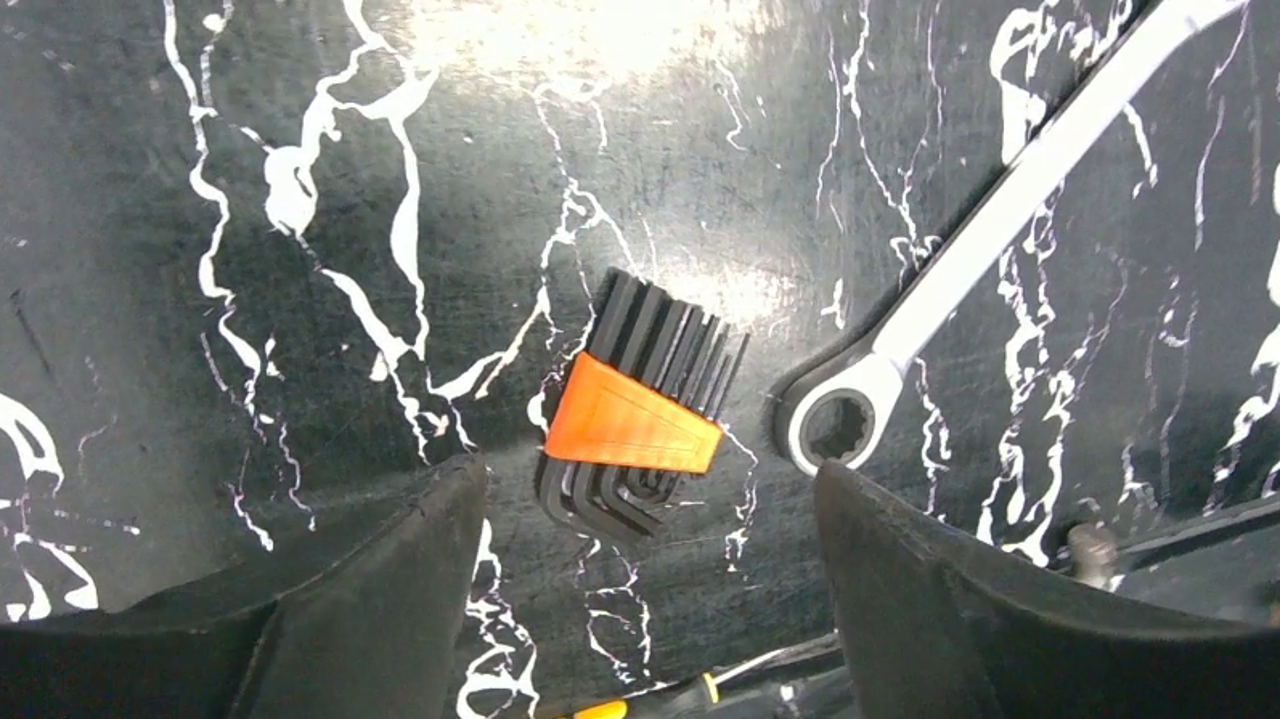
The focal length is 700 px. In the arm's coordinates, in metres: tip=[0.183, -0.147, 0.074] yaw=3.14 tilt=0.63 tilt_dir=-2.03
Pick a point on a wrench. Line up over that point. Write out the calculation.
Wrench: at (851, 384)
Spot straight below the gripper: (589, 395)
Error right in the picture ~ 0.086 m
Error up in the picture ~ -0.005 m
Picture right, in the arm's axes = (cos(yaw), sin(yaw)) = (cos(3.14), sin(3.14)) = (-1.000, 0.002)
Picture up, in the arm's axes = (-sin(yaw), cos(yaw)) = (-0.002, -1.000)
Move = error right * picture right + error up * picture up = 0.086 * (-1.000, 0.002) + (-0.005) * (-0.002, -1.000) = (-0.086, 0.005) m
Target = tip + move = (0.183, -0.147) + (-0.086, 0.005) = (0.097, -0.142) m
Distance to move = sqrt((-0.086)**2 + 0.005**2) = 0.086 m
Lined up already (within 0.02 m)? 0.086 >= 0.02, so no
